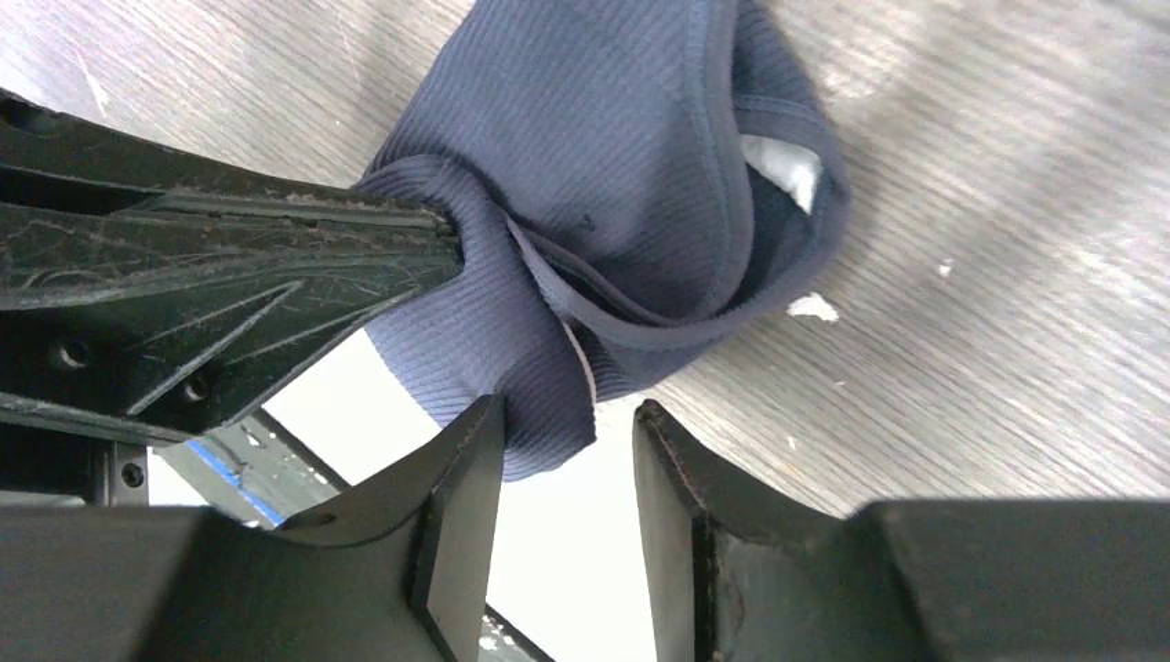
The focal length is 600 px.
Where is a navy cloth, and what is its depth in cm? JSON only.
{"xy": [587, 104], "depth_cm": 12.6}
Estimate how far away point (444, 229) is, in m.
0.144
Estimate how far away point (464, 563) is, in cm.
9.4
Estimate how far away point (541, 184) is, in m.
0.142
